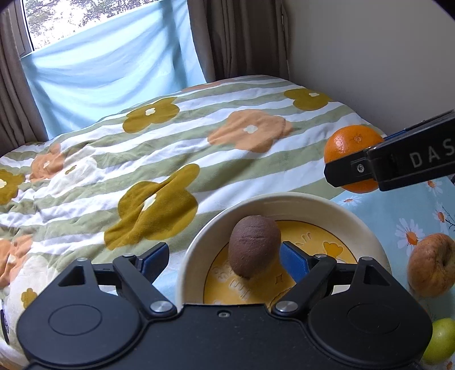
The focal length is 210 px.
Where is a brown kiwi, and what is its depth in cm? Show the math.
Position in the image: (254, 245)
Opposite edges: (247, 280), (260, 215)
Size in the image = sqrt((260 - 247)**2 + (280 - 215)**2) = 66 px
Real size ~ 6.1 cm
Distance = focal length * real size / size in the image = 210 * 6.1 / 66 = 19.4 cm
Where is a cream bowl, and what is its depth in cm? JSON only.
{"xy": [284, 199], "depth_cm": 21.8}
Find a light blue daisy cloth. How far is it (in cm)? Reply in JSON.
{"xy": [398, 216], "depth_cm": 21.4}
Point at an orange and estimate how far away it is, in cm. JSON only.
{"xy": [348, 142], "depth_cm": 13.0}
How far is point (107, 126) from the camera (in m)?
0.810
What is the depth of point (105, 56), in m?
0.897
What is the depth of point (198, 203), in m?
0.495
